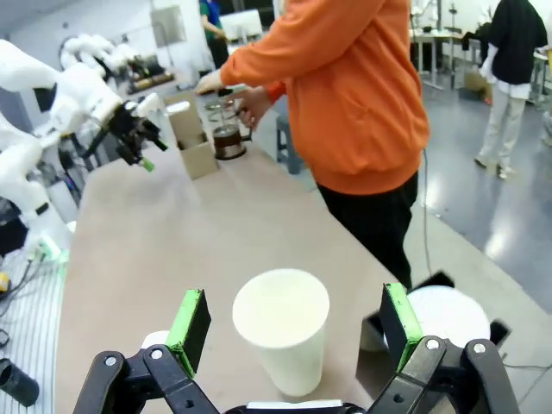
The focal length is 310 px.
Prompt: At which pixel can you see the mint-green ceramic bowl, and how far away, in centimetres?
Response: I can't see the mint-green ceramic bowl here.

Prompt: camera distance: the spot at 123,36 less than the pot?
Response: No.

